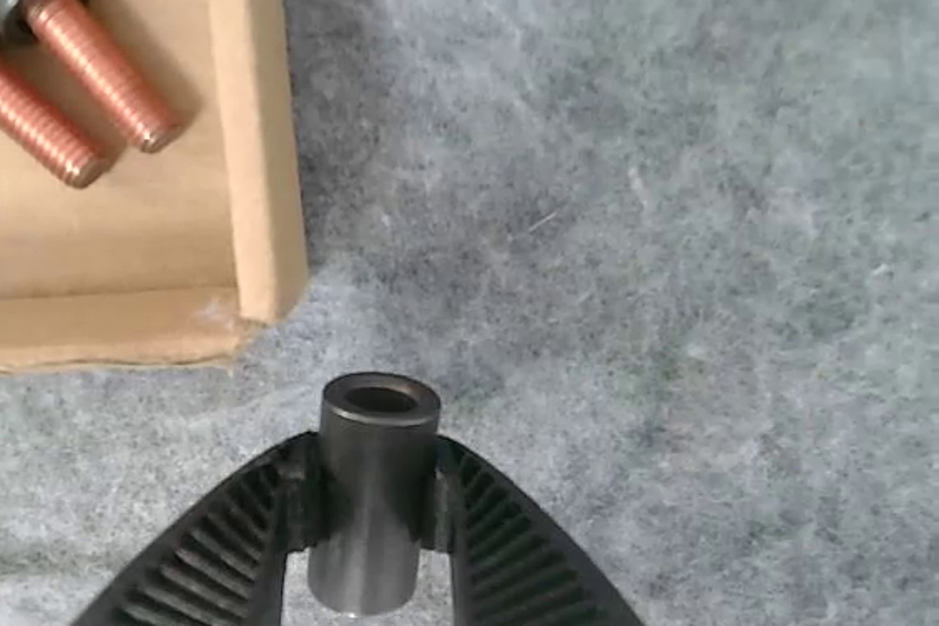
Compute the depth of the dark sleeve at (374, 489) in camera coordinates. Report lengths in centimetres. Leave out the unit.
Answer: 11.6
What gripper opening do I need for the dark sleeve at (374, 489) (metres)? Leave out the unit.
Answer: 0.017
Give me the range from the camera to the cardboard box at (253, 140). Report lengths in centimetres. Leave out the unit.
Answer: 10.8
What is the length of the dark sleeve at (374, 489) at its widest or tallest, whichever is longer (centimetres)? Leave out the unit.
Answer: 4.0
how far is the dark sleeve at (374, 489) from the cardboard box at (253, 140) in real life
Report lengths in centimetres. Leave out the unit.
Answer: 5.5
